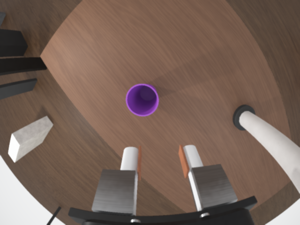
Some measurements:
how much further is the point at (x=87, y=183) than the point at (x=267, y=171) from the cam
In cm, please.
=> 126.3
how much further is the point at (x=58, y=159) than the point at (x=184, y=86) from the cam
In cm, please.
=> 126.3
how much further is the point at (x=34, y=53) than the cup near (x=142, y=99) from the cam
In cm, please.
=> 81.5
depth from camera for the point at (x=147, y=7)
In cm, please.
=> 34.4
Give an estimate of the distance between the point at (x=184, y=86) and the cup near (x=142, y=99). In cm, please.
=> 13.5
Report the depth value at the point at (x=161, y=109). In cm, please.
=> 43.7
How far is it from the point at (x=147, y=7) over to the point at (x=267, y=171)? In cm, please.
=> 85.9
